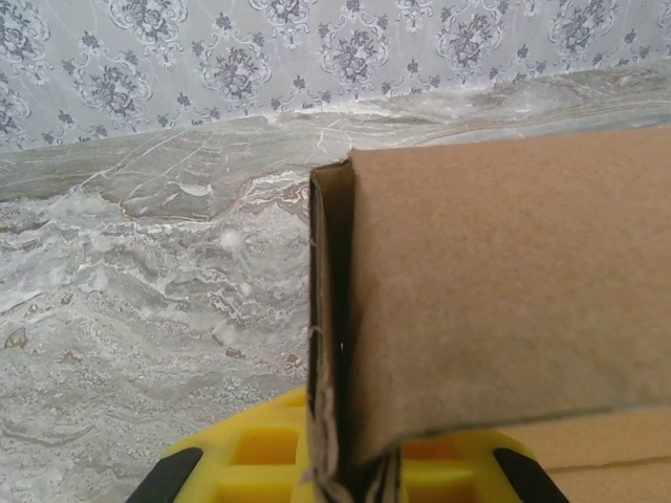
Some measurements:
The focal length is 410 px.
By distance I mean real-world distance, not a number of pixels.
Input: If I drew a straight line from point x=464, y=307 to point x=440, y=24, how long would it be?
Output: 0.403 m
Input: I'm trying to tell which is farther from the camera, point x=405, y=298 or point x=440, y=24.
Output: Point x=440, y=24
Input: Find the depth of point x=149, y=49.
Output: 0.366 m
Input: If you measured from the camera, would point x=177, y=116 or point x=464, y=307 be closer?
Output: Point x=464, y=307
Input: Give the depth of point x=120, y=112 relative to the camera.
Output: 0.404 m
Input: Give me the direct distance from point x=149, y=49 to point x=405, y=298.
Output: 0.399 m
